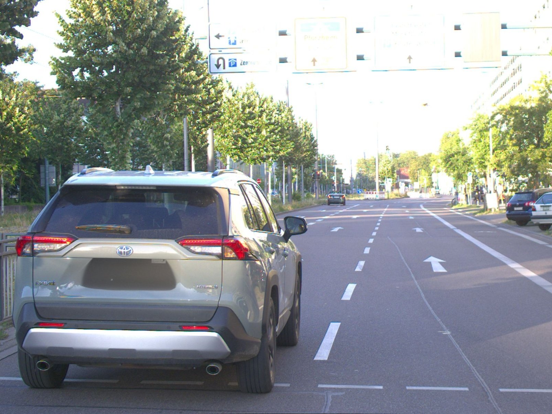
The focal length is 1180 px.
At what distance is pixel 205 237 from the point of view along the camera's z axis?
7574 mm

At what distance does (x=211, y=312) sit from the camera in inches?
294

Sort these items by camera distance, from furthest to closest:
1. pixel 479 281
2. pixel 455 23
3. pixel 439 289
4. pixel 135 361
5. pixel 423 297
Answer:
pixel 455 23 > pixel 479 281 > pixel 439 289 > pixel 423 297 > pixel 135 361

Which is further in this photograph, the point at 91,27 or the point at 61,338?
the point at 91,27

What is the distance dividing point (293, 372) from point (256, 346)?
112 inches

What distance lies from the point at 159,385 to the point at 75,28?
21714 millimetres

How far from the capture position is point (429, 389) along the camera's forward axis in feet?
31.3

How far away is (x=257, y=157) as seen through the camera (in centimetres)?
5765

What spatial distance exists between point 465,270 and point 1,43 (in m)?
10.6

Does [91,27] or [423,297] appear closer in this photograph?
[423,297]

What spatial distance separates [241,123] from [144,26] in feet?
97.1

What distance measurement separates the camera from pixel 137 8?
27292mm

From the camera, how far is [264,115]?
66.9 meters

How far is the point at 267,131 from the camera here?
66.8 meters

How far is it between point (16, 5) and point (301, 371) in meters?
8.86

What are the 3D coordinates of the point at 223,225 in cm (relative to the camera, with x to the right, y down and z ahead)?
(-35, 12, 771)

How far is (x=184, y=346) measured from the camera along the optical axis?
744 cm

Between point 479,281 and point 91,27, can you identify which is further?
point 91,27

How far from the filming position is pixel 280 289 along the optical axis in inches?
349

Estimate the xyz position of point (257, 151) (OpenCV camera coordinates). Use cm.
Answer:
(-89, -268, 5778)

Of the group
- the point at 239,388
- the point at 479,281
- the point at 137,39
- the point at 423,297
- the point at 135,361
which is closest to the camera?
the point at 135,361

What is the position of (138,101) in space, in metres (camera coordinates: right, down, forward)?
(-3.25, -2.47, 27.92)

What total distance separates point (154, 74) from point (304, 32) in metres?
13.8
